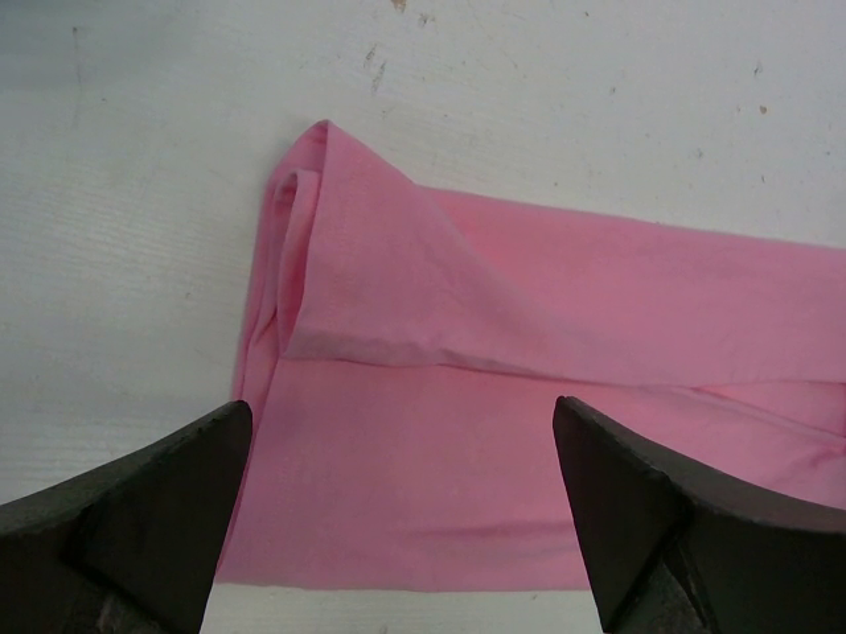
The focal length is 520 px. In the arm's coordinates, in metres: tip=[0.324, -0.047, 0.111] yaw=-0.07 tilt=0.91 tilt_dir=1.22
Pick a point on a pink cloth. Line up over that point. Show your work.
Pink cloth: pixel (421, 322)
Going straight down, the gripper lands at: (339, 377)
Offset right in the image ≈ 0.032 m
Offset up in the image ≈ 0.025 m
Image right, in the arm's axes = (cos(yaw), sin(yaw)) = (cos(-0.07), sin(-0.07)) = (0.998, -0.070)
Image up, in the arm's axes = (-sin(yaw), cos(yaw)) = (0.070, 0.998)
Move = offset right * image right + offset up * image up = 0.032 * (0.998, -0.070) + 0.025 * (0.070, 0.998) = (0.034, 0.023) m
Target = tip + move = (0.324, -0.047) + (0.034, 0.023) = (0.358, -0.024) m
Length of the move = sqrt(0.034^2 + 0.023^2) = 0.041 m
Lined up before moving (within 0.02 m)? 0.041 >= 0.02, so no
